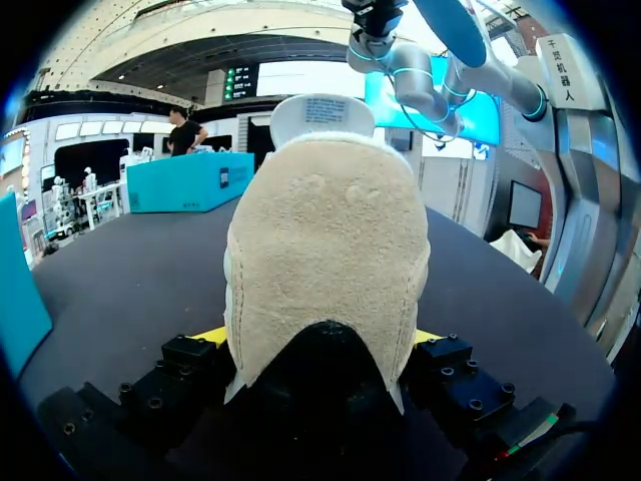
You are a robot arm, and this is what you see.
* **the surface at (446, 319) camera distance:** 159 millimeters
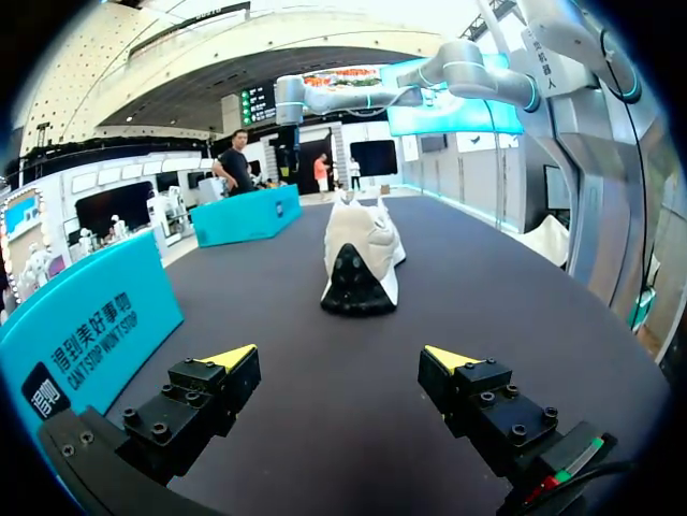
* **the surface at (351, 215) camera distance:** 237 millimeters
